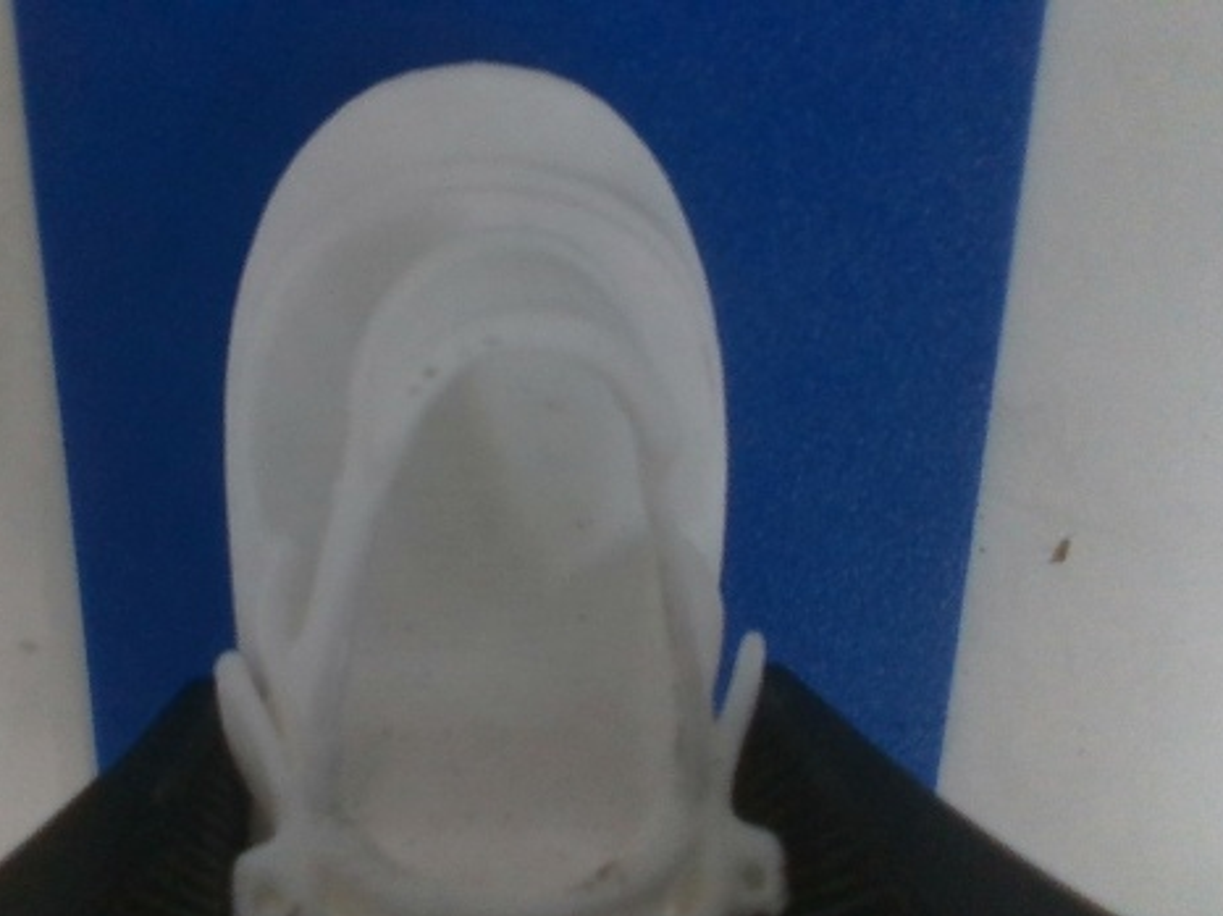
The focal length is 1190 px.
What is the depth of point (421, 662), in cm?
12.5
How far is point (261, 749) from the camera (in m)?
0.117
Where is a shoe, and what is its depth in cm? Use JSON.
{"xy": [486, 751], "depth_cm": 12.3}
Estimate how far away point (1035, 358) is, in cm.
13.1
